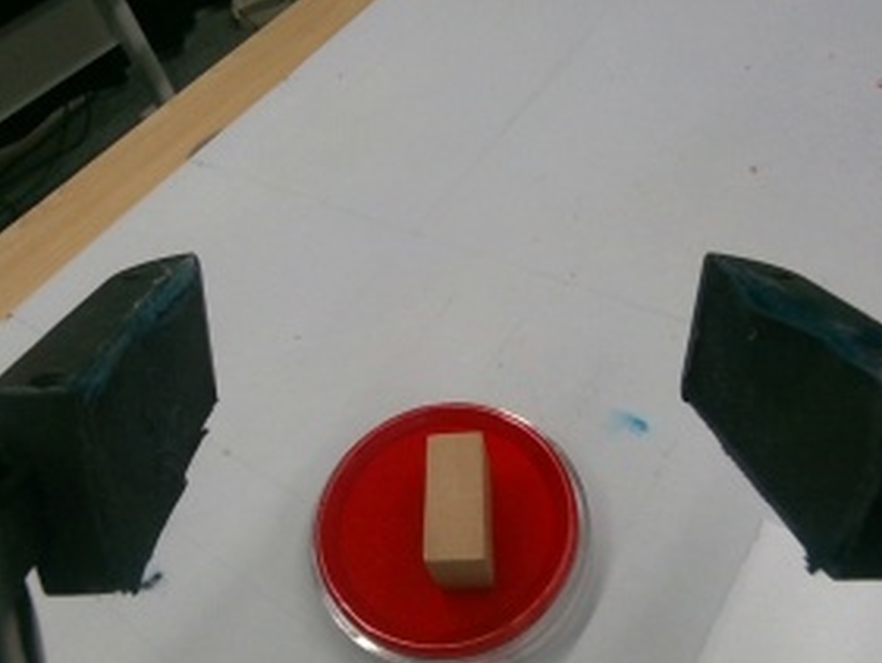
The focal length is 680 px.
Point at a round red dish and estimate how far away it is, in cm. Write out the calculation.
Pixel: (431, 623)
Edges: (315, 534), (582, 534)
Span in the image = 582 − 315 = 267 px
Physical span ≈ 7.6 cm
Depth = focal length × physical span / span in the image = 680 × 7.6 / 267 = 19.4 cm
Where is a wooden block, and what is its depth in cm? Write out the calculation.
Pixel: (456, 472)
Edges: (455, 435), (460, 586)
Span in the image = √((460 − 455)² + (586 − 435)²) = 151 px
Physical span ≈ 3.8 cm
Depth = focal length × physical span / span in the image = 680 × 3.8 / 151 = 17.1 cm
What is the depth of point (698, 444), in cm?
20.8
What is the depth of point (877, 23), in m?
0.316
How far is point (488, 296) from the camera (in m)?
0.262
